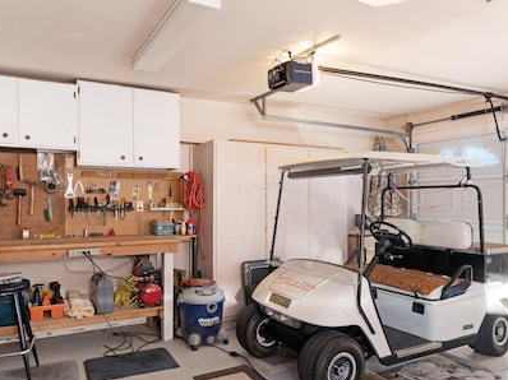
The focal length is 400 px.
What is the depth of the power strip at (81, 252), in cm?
375.4
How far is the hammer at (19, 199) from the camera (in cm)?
405.9
